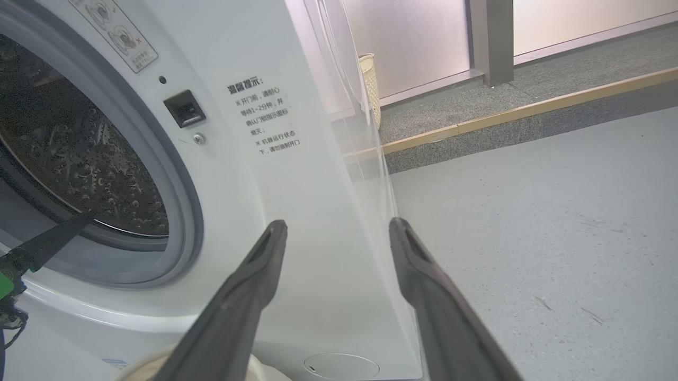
The z-distance from the camera to the white front-loading washing machine at pixel 317,174 is 0.185 m.
From where the picture was taken, pixel 286,119 is about 0.164 m away.
Pixel 435,81 appears at a camera distance of 1.051 m.
Pixel 332,175 is at a depth of 0.184 m.
Depth-wise, pixel 399,194 exceeds pixel 200,78 by 0.665 m.
In camera coordinates, pixel 254,190 has a depth of 0.201 m.
Pixel 541,92 sits 0.777 m from the camera.
